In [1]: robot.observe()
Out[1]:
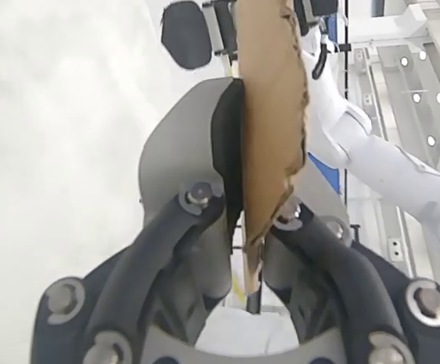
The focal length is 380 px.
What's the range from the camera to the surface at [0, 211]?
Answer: Approximately 36.0 cm
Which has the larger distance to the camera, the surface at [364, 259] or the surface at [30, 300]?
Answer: The surface at [30, 300]
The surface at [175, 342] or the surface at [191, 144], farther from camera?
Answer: The surface at [191, 144]
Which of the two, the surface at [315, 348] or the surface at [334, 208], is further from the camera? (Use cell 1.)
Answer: The surface at [334, 208]
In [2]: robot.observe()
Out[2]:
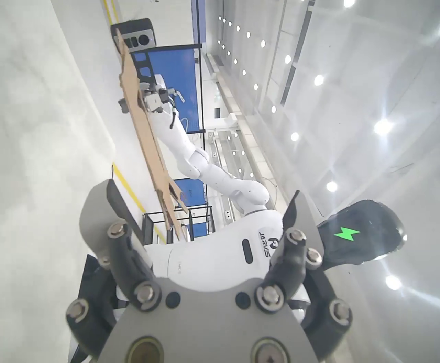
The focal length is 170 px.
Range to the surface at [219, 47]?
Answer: Approximately 617.7 cm
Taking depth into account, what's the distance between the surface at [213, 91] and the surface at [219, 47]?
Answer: Approximately 179.9 cm
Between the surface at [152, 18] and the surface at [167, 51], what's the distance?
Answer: Approximately 43.9 cm
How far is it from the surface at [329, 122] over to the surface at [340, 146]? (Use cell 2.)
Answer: Approximately 59.3 cm
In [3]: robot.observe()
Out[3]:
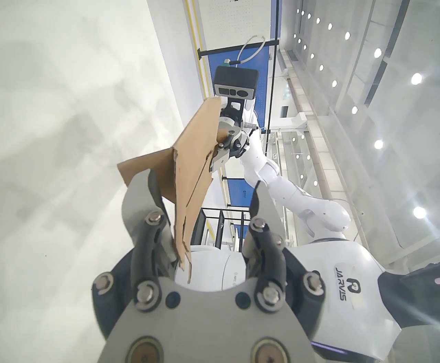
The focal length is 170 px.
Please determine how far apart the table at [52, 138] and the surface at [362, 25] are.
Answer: Approximately 608.4 cm
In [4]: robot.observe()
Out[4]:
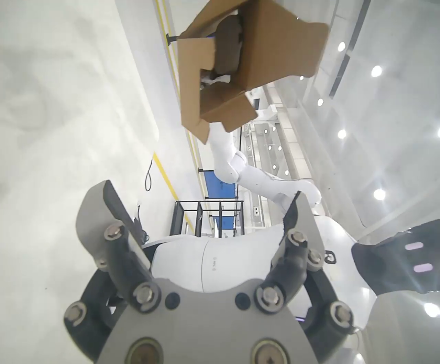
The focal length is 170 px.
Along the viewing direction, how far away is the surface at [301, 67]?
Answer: Approximately 13.1 cm
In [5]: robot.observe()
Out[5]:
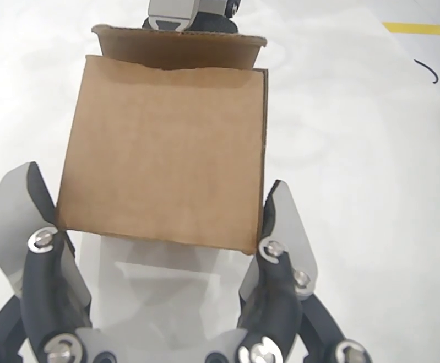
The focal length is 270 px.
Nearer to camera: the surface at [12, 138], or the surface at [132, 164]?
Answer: The surface at [132, 164]
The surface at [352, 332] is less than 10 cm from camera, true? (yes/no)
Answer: No
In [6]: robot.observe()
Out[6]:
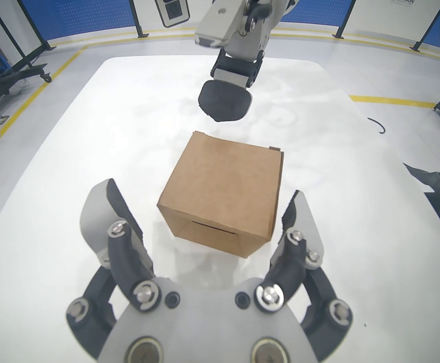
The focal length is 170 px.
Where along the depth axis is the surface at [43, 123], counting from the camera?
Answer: Approximately 126.4 cm
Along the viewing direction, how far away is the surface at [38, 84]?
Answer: Approximately 166.9 cm
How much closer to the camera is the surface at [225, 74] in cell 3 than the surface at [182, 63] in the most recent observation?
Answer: 17.2 cm
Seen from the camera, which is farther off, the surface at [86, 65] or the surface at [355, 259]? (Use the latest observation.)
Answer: The surface at [86, 65]
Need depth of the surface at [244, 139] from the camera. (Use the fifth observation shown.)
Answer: Approximately 11.4 cm
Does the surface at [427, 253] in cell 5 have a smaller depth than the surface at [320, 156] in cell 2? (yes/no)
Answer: Yes
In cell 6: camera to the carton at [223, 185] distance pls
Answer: Approximately 12.1 cm
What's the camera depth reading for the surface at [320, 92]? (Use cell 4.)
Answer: Approximately 432.6 cm
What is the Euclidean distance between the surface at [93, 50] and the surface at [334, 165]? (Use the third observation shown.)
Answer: Approximately 598.6 cm
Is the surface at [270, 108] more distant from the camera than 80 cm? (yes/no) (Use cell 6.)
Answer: No
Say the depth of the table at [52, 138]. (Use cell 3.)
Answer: Approximately 21.2 cm
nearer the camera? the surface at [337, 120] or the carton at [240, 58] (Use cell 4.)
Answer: The carton at [240, 58]
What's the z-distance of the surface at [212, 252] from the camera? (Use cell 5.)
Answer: Approximately 17.7 cm
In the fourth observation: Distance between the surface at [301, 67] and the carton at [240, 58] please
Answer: Approximately 6.9 cm
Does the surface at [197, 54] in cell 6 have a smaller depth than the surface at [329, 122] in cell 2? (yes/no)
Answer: Yes
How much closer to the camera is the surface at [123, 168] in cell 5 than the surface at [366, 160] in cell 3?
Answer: 368.1 cm
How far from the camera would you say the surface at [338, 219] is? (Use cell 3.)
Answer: Approximately 52.0 cm
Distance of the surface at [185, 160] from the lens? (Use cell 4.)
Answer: Approximately 333.7 cm
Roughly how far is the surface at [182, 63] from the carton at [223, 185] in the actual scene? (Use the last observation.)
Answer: Approximately 43.7 cm
